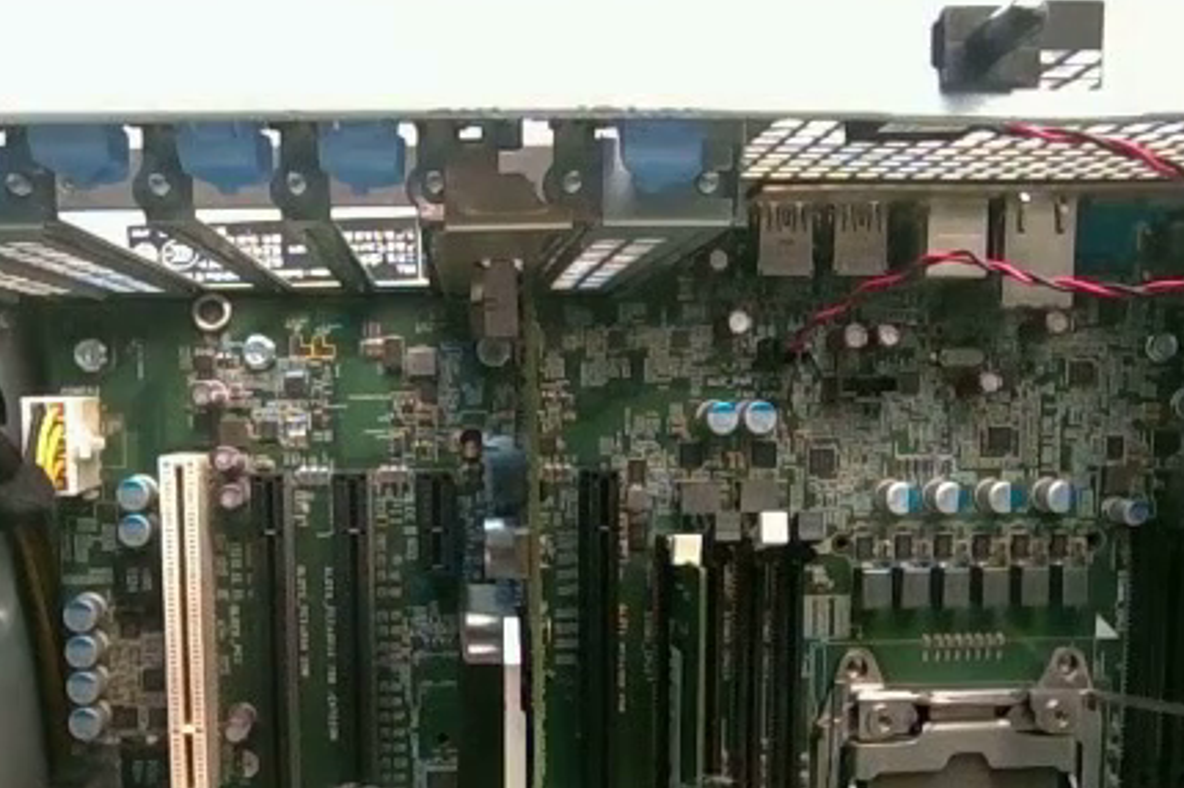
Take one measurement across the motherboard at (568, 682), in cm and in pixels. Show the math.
True size ≈ 27.0 cm
Edges: (98, 751), (1133, 601)
Apparent size = sqrt((1133 - 98)^2 + (751 - 601)^2) = 1046 px
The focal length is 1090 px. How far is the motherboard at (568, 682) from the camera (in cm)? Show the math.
Distance = focal length * true size / apparent size = 1090 * 27.0 / 1046 = 28.1 cm
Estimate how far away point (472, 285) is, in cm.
22.2
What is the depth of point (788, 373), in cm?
27.3
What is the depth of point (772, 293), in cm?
27.0
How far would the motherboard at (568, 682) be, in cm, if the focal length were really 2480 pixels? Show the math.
Distance = focal length * true size / apparent size = 2480 * 27.0 / 1046 = 64.0 cm
